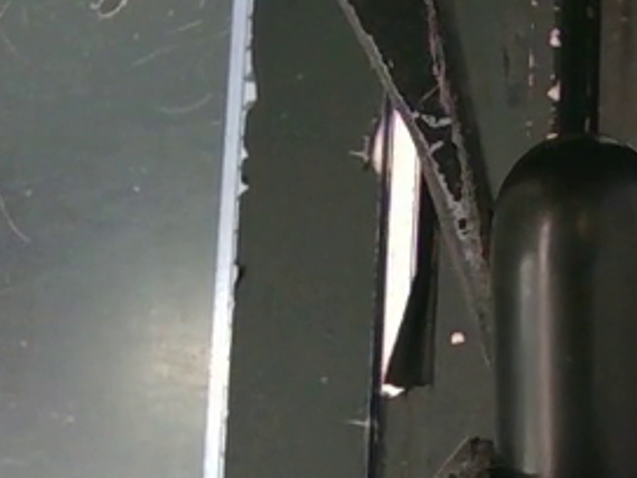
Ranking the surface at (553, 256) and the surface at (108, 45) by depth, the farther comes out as the surface at (108, 45).
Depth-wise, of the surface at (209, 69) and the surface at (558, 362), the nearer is the surface at (558, 362).
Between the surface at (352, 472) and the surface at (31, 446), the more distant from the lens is the surface at (31, 446).
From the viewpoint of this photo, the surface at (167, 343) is 15.2 inches away.
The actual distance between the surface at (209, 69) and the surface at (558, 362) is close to 11.5 inches.
